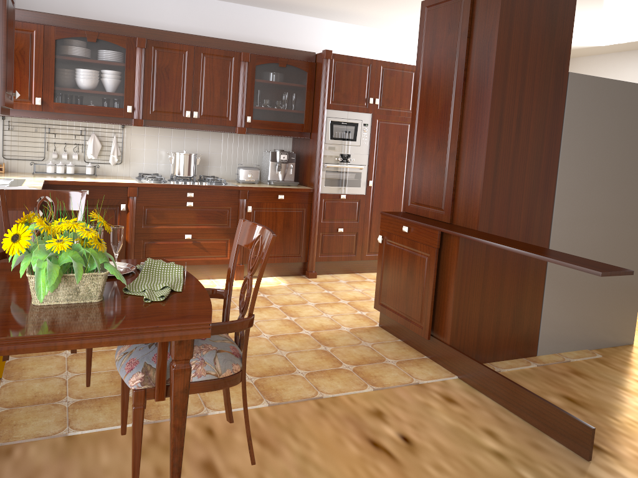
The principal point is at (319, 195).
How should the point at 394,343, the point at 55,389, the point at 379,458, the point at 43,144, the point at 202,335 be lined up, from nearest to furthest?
the point at 202,335 < the point at 379,458 < the point at 55,389 < the point at 394,343 < the point at 43,144

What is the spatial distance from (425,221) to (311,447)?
1.54m

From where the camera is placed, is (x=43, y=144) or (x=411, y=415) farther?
(x=43, y=144)

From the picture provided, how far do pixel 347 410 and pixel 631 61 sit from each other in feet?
17.1

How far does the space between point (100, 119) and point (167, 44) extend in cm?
79

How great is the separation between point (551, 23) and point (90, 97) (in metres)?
3.28

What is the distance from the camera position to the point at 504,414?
2648 millimetres

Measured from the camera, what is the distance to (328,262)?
5151mm

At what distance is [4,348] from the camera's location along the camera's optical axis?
121cm

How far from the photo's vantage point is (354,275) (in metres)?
5.21

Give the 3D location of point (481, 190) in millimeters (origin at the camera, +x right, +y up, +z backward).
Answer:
(915, 24, -3092)

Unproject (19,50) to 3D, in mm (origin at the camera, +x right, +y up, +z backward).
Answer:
(-2172, 1050, -3987)

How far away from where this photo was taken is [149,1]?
475 centimetres

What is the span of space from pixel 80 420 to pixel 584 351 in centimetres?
300

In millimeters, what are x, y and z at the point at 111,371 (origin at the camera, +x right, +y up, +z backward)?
(-1051, -896, -2786)

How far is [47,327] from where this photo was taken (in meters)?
1.29

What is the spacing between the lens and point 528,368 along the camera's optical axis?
3243mm

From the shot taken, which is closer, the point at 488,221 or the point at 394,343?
the point at 488,221

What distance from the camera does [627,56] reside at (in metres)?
5.93

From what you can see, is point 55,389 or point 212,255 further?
point 212,255

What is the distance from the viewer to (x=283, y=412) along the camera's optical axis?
2512 millimetres

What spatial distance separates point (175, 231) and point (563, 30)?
3.16 metres

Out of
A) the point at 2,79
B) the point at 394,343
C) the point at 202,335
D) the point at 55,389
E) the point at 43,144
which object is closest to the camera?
the point at 202,335
